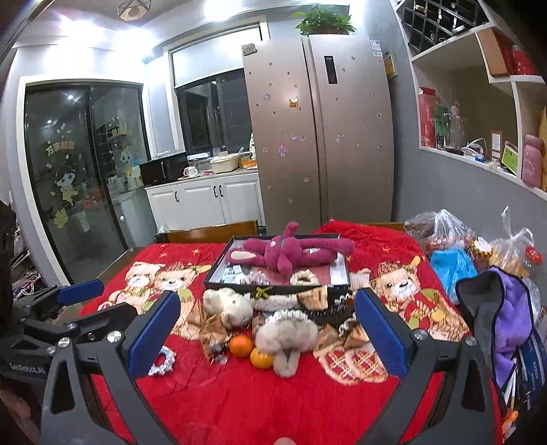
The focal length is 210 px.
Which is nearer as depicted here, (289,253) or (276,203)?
(289,253)

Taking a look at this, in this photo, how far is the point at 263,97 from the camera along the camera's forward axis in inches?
43.44

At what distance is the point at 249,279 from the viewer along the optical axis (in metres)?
0.421

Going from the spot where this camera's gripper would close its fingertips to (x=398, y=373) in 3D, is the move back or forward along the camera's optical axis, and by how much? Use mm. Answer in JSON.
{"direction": "back", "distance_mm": 73}

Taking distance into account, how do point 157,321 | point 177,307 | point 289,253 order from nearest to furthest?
point 157,321 < point 177,307 < point 289,253

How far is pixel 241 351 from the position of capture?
11.61 inches

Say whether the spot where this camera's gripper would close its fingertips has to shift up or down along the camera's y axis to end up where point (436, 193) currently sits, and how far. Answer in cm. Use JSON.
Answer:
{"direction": "up", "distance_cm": 20.8}

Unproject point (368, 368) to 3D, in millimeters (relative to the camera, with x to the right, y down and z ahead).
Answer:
(153, 213, 241)

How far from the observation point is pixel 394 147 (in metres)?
1.143

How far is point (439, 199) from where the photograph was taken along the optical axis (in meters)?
0.754

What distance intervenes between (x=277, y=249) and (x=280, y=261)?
0.037 m

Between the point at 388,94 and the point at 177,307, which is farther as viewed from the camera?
the point at 388,94

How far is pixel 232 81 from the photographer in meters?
1.797

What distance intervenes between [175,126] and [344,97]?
1.840 m

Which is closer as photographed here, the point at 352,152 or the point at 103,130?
the point at 352,152

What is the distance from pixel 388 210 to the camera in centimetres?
126.8

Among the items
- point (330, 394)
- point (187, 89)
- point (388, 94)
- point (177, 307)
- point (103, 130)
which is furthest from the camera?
point (187, 89)

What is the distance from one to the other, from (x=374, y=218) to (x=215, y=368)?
1.350m

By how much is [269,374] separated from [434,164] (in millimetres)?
1084

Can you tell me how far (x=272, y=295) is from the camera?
1.316 feet

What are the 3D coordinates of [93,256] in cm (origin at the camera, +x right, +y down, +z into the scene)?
(-158.6, 25.3, 140.8)

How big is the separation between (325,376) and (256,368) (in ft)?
0.357

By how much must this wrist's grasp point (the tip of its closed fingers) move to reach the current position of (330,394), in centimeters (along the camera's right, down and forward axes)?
(8.8, 19.8, 9.0)

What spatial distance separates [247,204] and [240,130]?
83.6 centimetres

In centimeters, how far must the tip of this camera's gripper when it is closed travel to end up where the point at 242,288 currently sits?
30.9

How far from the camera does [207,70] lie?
1.722m

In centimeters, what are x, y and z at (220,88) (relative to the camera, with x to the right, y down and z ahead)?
(-51.0, -150.4, 186.1)
